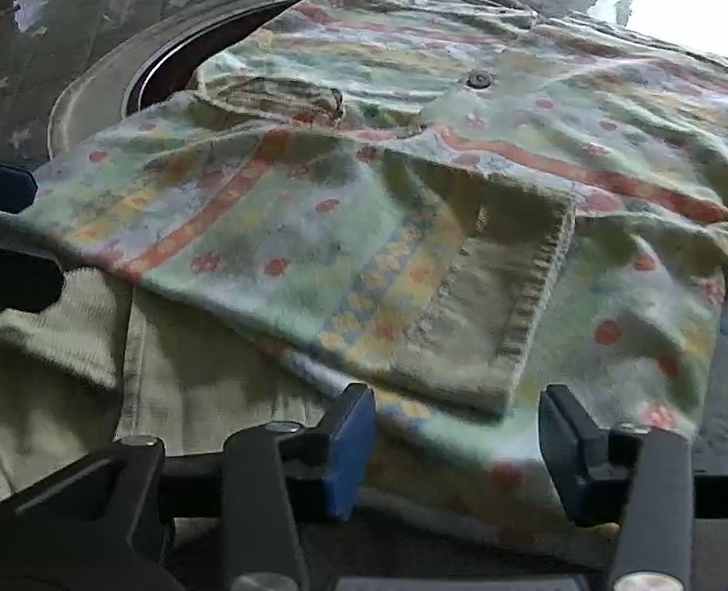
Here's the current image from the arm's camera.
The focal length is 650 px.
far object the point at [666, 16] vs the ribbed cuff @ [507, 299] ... the point at [666, 16]
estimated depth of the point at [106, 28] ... 465 millimetres
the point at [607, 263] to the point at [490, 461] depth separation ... 52 millimetres
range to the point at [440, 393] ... 188 millimetres
